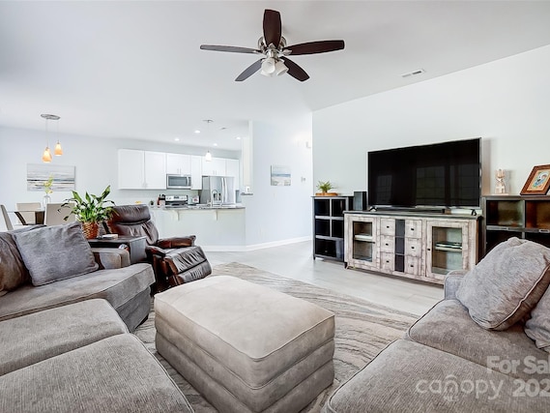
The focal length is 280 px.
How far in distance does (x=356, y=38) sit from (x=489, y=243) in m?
2.61

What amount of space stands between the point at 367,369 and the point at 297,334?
0.41 metres

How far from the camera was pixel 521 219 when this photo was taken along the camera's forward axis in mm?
2965

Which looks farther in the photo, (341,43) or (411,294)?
(411,294)

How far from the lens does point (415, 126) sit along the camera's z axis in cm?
390

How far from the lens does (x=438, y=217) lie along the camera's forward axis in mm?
3350

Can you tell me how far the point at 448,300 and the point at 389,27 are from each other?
2.32 metres

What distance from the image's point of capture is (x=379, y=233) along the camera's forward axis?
385 centimetres

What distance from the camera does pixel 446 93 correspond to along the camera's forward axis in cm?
359

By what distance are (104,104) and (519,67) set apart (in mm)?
5588

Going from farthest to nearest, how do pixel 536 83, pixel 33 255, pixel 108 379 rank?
pixel 536 83 > pixel 33 255 > pixel 108 379

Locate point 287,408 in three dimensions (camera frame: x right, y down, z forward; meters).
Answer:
(0.06, 0.94, 1.32)

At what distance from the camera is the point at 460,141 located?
3.31m

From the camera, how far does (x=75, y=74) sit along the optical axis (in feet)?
11.2

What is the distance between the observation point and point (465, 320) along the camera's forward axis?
4.55ft

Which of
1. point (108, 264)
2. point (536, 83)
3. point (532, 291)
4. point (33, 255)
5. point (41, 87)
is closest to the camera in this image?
point (532, 291)

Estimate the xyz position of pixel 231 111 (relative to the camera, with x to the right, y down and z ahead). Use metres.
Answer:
(-0.78, -1.69, 5.07)

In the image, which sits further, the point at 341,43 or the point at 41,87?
the point at 41,87

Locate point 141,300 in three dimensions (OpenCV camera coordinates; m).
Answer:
(-1.13, 0.79, 2.41)

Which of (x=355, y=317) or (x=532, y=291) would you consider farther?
(x=355, y=317)

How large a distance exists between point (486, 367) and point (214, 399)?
1.22 meters

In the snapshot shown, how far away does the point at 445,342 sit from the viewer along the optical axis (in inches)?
48.4

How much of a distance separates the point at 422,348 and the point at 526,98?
332cm
